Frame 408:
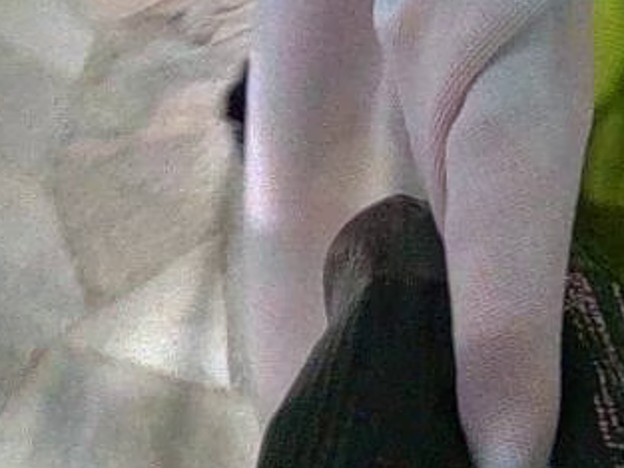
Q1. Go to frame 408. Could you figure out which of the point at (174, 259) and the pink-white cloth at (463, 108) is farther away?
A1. the point at (174, 259)

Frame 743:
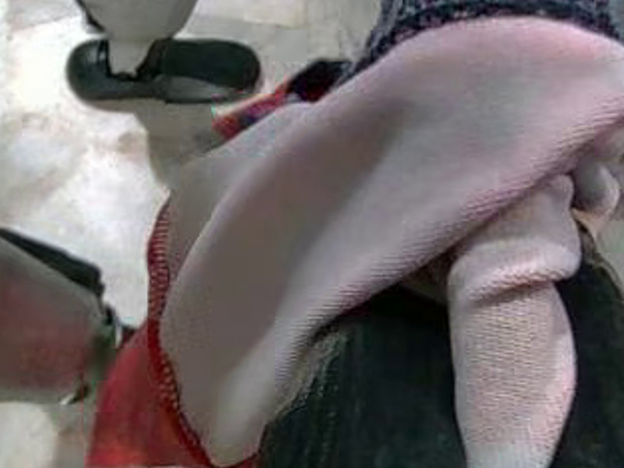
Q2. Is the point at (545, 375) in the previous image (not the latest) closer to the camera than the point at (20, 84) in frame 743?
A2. yes

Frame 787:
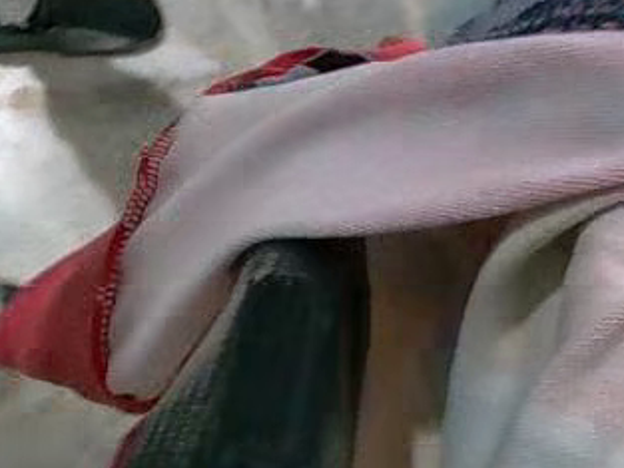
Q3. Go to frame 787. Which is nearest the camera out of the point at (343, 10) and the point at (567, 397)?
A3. the point at (567, 397)

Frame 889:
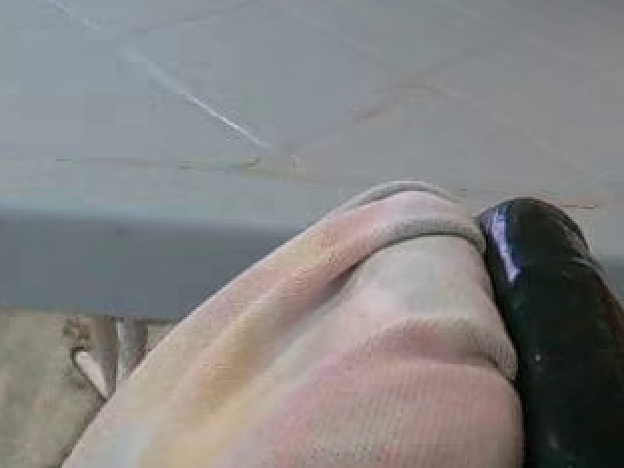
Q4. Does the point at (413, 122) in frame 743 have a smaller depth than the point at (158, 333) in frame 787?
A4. yes

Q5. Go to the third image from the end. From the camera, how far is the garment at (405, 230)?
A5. 2.6 in

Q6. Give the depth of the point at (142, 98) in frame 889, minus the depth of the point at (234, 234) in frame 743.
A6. 8.8 in

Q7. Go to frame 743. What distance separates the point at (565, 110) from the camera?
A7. 2.5 in

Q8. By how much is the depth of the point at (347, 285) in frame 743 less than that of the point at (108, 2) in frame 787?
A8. 27.4 in

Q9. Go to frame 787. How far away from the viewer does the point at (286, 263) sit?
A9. 2.9 in

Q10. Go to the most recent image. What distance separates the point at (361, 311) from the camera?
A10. 2.9 in

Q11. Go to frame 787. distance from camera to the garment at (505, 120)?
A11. 2.8 in

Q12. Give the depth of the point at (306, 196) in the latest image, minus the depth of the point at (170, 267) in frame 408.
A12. -22.9 in

